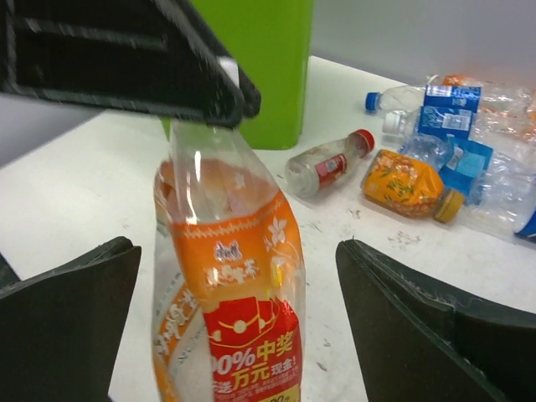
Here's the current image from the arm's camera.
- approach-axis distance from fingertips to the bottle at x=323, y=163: 25.8 cm
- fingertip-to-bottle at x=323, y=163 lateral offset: right: 10.7 cm
